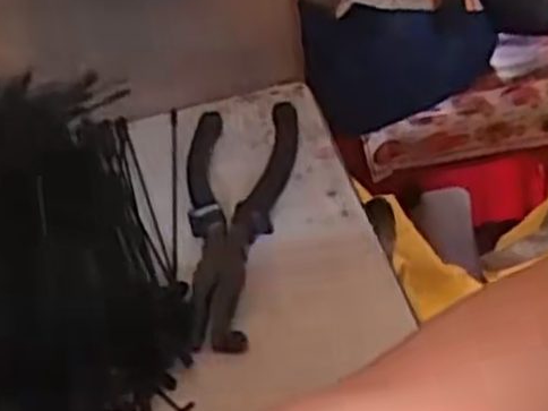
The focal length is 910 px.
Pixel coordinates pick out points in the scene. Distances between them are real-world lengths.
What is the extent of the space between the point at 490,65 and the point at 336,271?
68.7cm

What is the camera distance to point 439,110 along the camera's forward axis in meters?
1.03

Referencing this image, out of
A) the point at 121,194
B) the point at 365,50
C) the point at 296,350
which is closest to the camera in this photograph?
the point at 296,350

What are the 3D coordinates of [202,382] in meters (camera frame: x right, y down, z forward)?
(-0.032, 0.079, 0.402)

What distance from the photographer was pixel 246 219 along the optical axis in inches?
18.37

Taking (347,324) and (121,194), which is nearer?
(347,324)

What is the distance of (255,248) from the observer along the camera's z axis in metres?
0.47

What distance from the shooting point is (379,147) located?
3.425 ft

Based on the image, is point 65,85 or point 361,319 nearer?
point 361,319

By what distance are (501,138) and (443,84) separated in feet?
0.31

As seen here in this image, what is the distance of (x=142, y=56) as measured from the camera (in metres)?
0.56

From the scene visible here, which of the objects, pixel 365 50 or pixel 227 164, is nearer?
pixel 227 164

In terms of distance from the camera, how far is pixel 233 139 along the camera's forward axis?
1.829 feet

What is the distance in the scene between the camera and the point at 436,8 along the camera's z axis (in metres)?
0.94

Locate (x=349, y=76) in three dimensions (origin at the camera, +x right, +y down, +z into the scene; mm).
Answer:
(81, -139, 989)

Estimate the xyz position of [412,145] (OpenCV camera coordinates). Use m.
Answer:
(0.159, -0.069, 1.054)

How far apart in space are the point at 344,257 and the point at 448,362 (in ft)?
0.56

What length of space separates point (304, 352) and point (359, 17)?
0.60 m

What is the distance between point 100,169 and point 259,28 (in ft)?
0.44

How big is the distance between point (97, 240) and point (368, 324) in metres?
0.16

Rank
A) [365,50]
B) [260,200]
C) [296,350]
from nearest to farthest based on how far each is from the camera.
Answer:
[296,350], [260,200], [365,50]

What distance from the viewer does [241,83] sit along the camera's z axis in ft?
1.94

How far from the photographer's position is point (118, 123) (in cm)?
58.2
